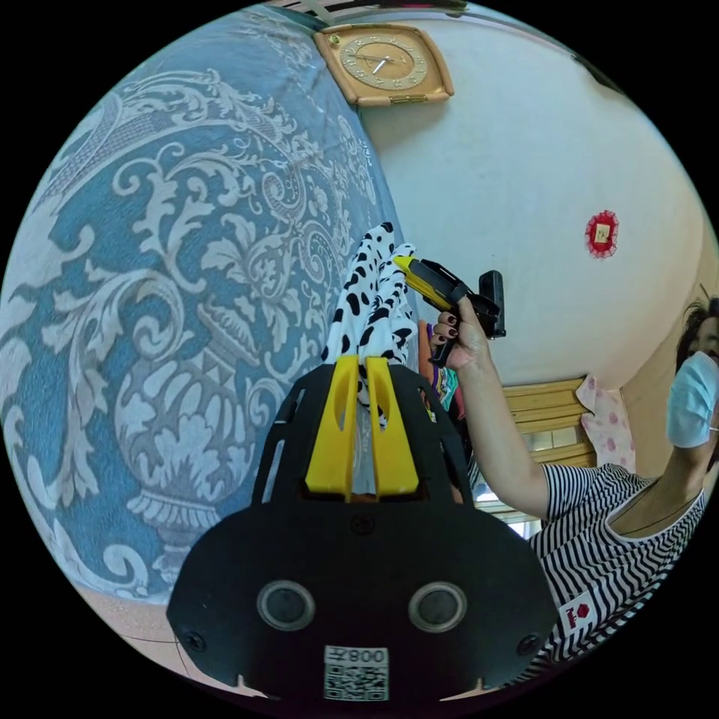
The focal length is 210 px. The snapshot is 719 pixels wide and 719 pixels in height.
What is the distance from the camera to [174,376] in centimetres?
9.2

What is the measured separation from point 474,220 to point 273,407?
1.375 meters

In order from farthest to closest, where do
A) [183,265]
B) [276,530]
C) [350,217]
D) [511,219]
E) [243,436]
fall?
1. [511,219]
2. [350,217]
3. [243,436]
4. [183,265]
5. [276,530]

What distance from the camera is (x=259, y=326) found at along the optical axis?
164 mm

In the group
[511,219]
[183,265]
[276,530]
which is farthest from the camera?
[511,219]

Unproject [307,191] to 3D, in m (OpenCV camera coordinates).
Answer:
(-0.076, -0.249, 0.235)

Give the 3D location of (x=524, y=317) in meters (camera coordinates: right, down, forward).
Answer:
(1.414, -0.412, 1.456)

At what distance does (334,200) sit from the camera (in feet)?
1.057

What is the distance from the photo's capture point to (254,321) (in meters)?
0.159

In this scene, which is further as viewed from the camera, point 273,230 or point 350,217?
point 350,217

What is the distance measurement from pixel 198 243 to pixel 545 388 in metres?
3.237

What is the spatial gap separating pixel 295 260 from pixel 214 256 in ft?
0.361

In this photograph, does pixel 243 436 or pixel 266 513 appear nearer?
pixel 266 513

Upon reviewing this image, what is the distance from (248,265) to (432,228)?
125.5 centimetres

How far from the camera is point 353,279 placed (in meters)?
0.346

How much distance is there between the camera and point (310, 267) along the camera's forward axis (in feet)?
0.806

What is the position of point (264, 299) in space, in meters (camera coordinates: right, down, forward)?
(-0.085, -0.058, 0.170)

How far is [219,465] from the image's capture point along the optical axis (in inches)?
4.30

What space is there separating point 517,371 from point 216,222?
9.389 ft

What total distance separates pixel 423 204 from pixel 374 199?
52.6 cm

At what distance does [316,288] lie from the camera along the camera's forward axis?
25.7cm

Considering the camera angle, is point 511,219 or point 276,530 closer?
point 276,530

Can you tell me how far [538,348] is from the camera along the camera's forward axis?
1727 mm
